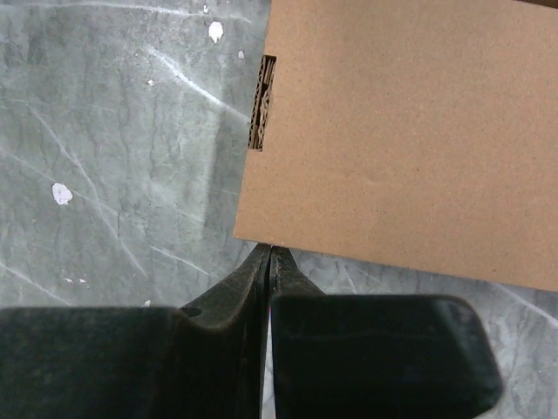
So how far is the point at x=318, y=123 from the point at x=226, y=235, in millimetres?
approx 81 mm

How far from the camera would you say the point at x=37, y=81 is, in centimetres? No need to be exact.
Roughly 16 cm from the viewpoint.

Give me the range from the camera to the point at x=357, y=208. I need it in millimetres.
The depth is 115 mm.

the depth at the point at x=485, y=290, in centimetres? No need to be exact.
The depth is 17 cm.

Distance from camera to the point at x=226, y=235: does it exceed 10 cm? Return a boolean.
true

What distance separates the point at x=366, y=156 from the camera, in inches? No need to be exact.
Looks like 4 in.

